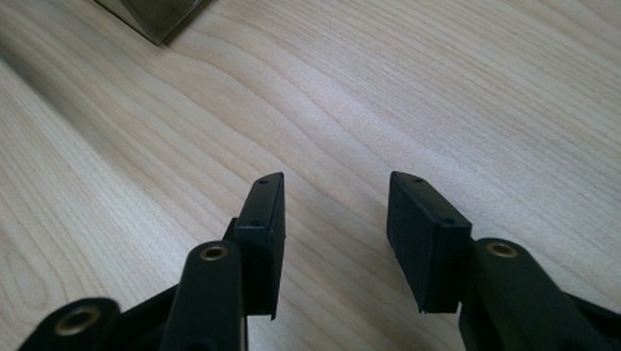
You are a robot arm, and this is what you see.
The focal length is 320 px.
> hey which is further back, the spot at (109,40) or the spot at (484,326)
the spot at (109,40)
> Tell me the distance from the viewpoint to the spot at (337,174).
124 mm
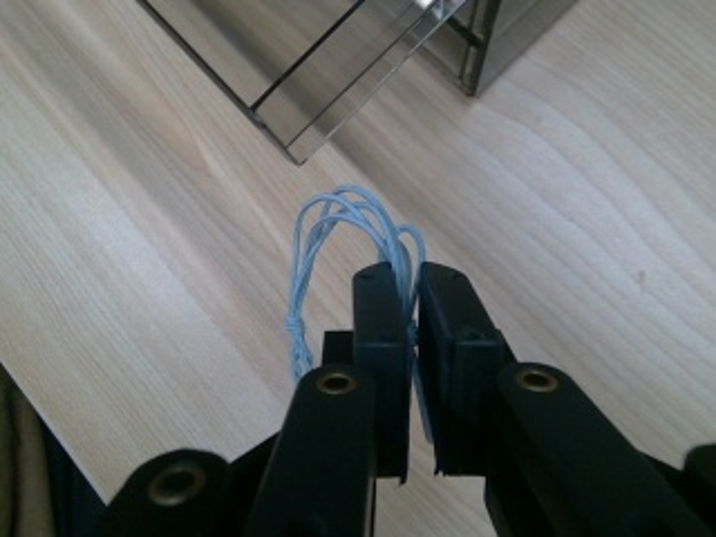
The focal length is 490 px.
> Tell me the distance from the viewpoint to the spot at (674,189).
192 mm
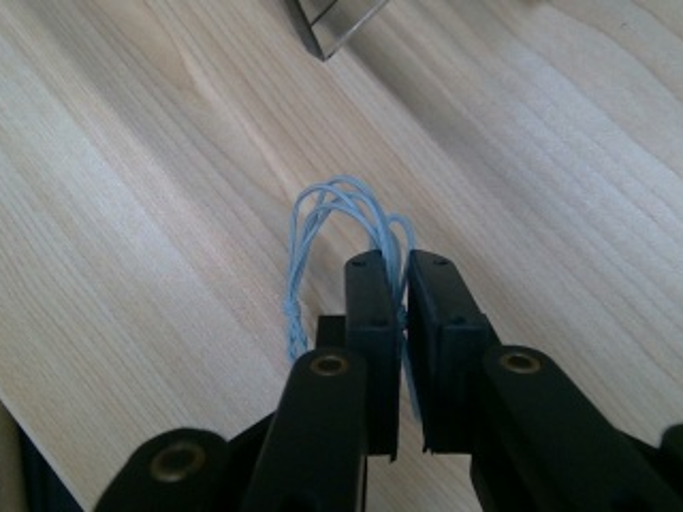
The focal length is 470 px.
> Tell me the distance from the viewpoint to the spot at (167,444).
59 mm
